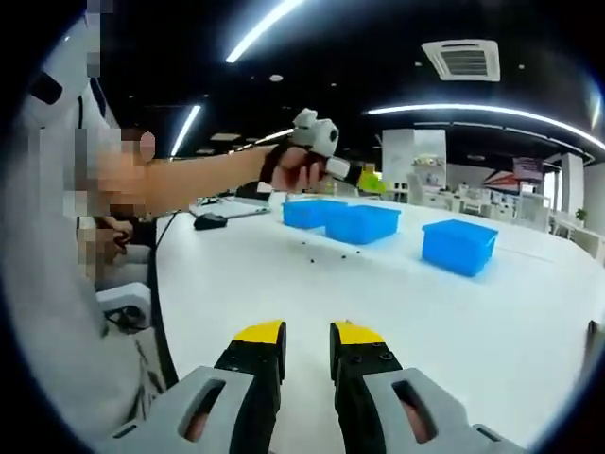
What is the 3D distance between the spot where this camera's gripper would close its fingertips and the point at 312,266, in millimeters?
163

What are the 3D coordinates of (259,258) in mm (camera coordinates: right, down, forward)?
(-79, 50, 314)

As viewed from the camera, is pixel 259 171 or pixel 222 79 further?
pixel 222 79

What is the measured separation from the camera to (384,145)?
4659mm

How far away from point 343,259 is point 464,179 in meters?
5.484

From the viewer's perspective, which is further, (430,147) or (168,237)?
(430,147)

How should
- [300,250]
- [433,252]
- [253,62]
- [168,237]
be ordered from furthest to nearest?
[253,62], [168,237], [300,250], [433,252]

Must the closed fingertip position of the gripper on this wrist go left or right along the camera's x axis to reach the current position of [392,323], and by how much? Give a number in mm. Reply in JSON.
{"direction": "right", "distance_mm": 68}

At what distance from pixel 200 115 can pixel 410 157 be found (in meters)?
5.207

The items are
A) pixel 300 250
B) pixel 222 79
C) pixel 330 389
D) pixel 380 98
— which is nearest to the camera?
pixel 330 389

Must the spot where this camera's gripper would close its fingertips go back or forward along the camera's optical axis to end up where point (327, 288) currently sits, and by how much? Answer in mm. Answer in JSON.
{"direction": "forward", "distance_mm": 102}

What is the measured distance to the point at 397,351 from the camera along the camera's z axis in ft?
0.412

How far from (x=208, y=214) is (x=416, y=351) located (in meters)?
0.575

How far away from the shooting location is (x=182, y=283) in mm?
220

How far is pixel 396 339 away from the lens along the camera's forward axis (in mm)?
139

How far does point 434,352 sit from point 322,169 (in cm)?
27.4

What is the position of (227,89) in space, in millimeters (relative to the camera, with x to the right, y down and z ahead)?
(-1496, -2558, 2800)

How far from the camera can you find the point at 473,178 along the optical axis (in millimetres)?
3696

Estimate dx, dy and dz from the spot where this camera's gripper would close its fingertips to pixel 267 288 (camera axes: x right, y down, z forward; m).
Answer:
(-0.060, 0.017, 0.102)

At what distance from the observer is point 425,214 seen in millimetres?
751

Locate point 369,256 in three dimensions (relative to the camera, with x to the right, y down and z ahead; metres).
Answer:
(0.102, 0.048, 0.322)

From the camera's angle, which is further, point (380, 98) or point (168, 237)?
point (380, 98)

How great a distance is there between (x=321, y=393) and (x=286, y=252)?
0.866 ft

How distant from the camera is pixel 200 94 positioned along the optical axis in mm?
2752

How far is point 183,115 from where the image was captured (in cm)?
329.8

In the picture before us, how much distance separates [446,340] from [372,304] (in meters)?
0.090

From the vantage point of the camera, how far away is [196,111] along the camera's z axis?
3252 mm
